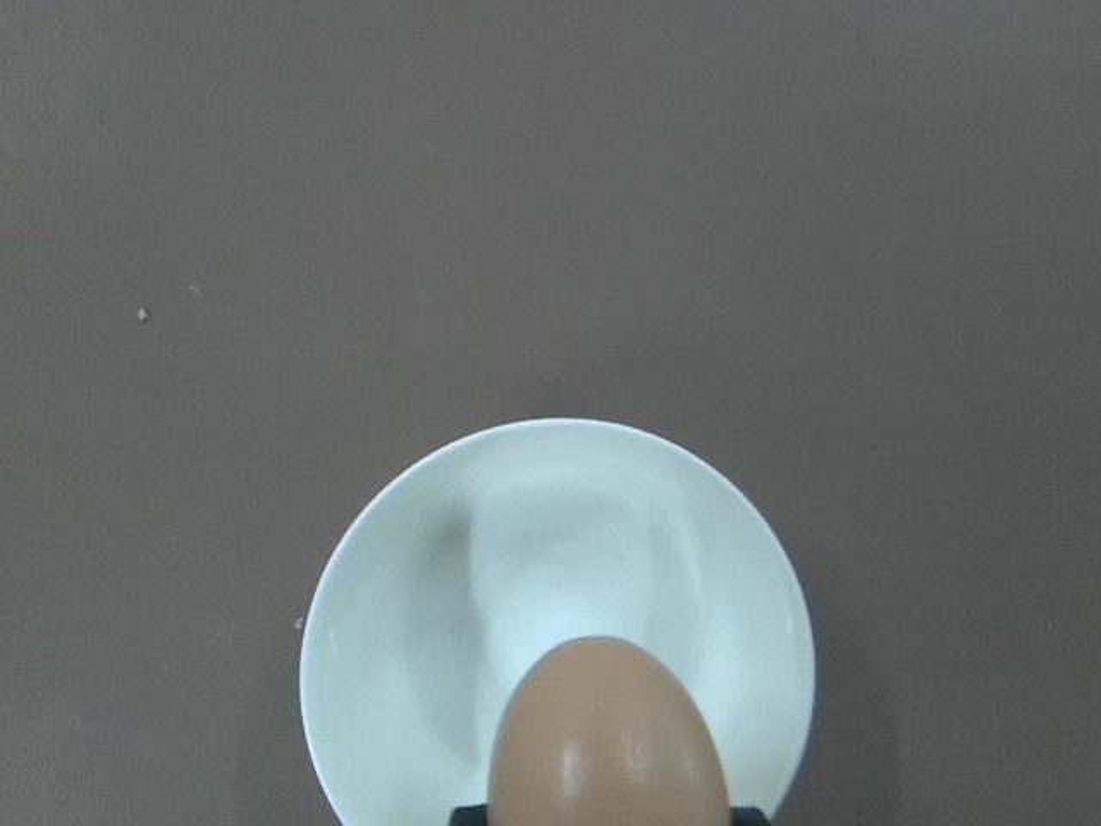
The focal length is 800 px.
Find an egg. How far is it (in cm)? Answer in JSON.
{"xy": [602, 744], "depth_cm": 14.2}
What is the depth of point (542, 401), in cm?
23.8
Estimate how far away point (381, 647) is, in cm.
21.3
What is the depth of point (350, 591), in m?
0.197
